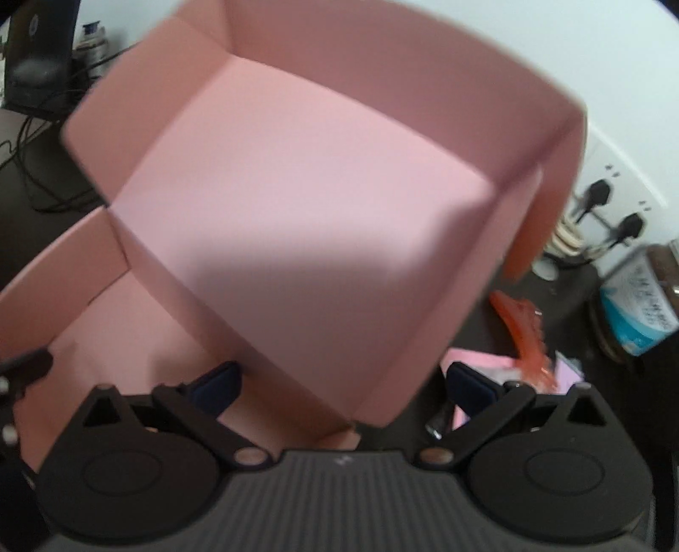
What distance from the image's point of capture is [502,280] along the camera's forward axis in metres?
0.276

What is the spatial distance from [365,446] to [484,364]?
105mm

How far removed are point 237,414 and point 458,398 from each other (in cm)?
11.6

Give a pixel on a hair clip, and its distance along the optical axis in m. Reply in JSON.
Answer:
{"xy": [523, 336], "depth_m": 0.218}

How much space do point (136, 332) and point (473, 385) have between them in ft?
0.615

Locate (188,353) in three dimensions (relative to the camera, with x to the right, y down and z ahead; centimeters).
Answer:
(-9.2, 3.6, 17.0)

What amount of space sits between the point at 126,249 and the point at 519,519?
0.716ft

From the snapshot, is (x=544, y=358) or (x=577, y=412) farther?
(x=544, y=358)

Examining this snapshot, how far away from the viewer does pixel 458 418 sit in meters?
0.179

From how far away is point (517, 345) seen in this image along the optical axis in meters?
0.219

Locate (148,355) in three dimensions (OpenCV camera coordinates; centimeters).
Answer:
(-11.7, 3.8, 16.1)

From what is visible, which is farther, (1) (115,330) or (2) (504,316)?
(2) (504,316)

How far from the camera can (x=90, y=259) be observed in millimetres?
149

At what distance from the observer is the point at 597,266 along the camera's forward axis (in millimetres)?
362

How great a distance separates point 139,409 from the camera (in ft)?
0.244

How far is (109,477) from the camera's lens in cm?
4.0

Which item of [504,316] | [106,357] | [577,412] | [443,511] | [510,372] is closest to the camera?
[443,511]

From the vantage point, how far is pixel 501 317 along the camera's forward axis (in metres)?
0.241
